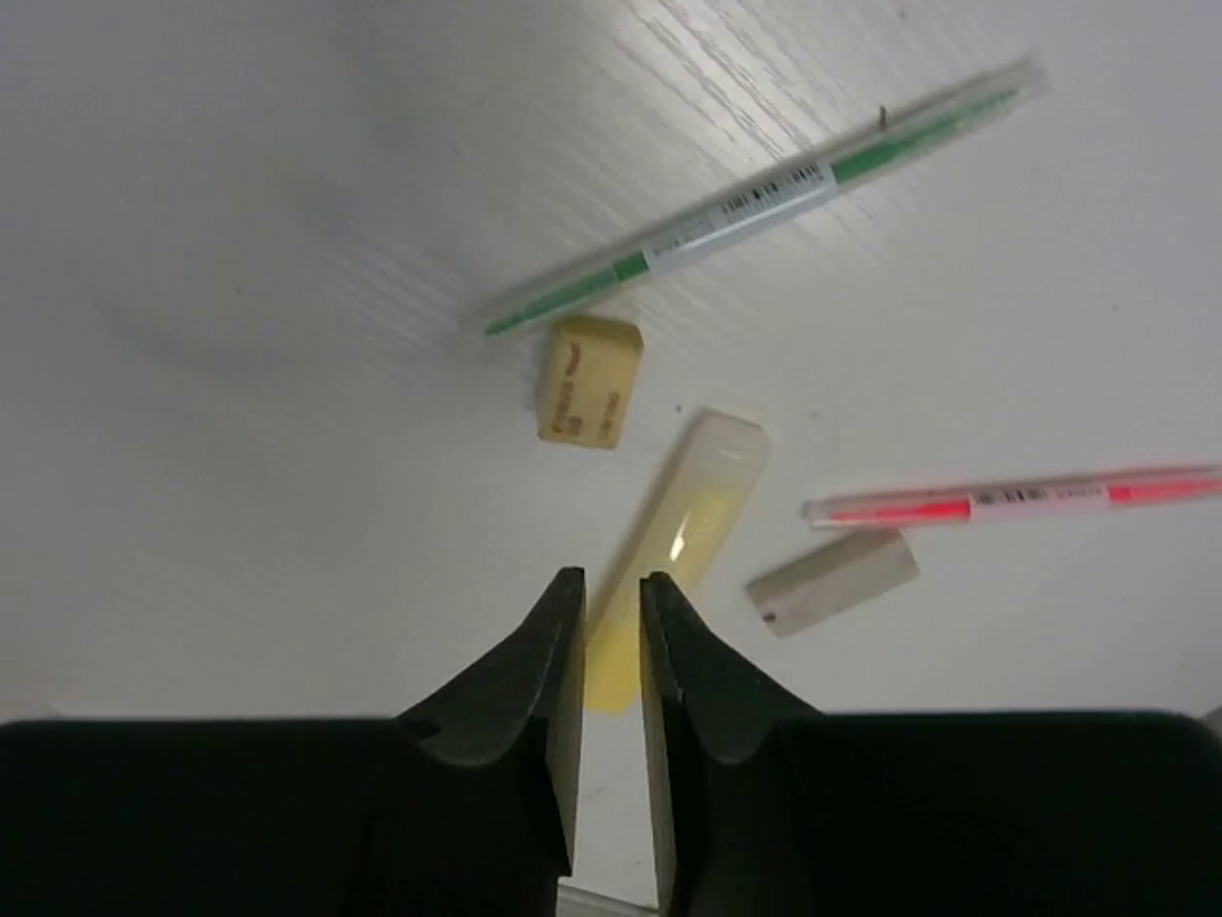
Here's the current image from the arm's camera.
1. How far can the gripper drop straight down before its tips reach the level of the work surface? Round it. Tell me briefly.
The drop is 7 cm.
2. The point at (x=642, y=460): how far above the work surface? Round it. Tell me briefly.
Its height is 0 cm.
